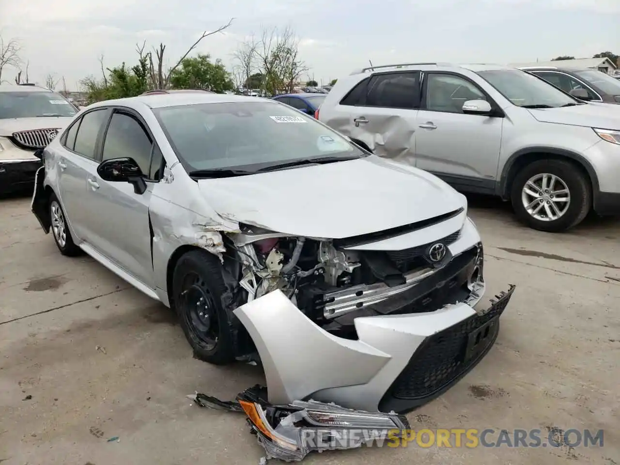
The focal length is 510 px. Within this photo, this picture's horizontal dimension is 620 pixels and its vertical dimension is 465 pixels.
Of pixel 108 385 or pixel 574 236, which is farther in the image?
pixel 574 236

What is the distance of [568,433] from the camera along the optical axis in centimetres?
253

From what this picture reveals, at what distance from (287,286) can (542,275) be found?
2.83m

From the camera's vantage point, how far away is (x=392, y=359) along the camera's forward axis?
7.77 ft

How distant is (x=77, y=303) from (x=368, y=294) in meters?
2.75

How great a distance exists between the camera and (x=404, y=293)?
266 centimetres

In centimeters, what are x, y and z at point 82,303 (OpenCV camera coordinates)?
(-187, 59, 421)

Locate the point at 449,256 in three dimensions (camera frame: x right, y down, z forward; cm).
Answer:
(76, 13, 279)

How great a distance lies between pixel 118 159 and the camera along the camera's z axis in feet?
11.1

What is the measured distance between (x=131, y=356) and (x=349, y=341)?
170 centimetres

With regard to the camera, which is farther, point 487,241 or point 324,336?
point 487,241

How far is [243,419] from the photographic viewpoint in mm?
2693

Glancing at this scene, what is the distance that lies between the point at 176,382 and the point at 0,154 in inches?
260

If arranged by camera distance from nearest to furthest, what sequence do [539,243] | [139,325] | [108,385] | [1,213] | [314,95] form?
[108,385], [139,325], [539,243], [1,213], [314,95]

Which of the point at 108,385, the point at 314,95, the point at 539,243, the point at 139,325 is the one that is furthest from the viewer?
the point at 314,95

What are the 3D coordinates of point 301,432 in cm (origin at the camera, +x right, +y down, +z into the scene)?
(-4, 90, 231)

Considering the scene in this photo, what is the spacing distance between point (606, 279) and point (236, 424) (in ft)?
11.2

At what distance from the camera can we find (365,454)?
241 centimetres

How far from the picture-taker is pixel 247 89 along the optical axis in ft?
95.8

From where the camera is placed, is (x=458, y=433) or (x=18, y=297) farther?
(x=18, y=297)

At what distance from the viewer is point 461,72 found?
6.20 m

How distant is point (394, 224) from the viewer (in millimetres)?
2637

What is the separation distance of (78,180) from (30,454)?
250 cm
